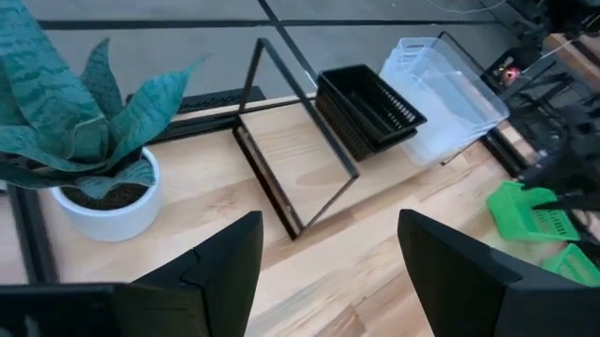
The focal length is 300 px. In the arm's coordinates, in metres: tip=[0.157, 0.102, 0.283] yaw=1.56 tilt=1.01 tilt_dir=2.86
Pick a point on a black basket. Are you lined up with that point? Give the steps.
Black basket: at (366, 127)
Where the gripper would land, going straight down: (208, 328)
Gap right in the picture ≈ 0.162 m
Gap up in the picture ≈ 0.258 m
Picture right, in the arm's axes = (cos(yaw), sin(yaw)) = (cos(1.56), sin(1.56)) = (0.011, 1.000)
Picture up, in the arm's axes = (-sin(yaw), cos(yaw)) = (-1.000, 0.011)
Move = gap right × picture right + gap up × picture up = 0.162 × (0.011, 1.000) + 0.258 × (-1.000, 0.011) = (-0.256, 0.165) m
New position = tip + move = (0.157, 0.102) + (-0.256, 0.165) = (-0.099, 0.267) m
Distance to move = √((-0.256)² + 0.165²) = 0.305 m
Lined up (within 0.02 m)? 0.305 ≥ 0.02, so no
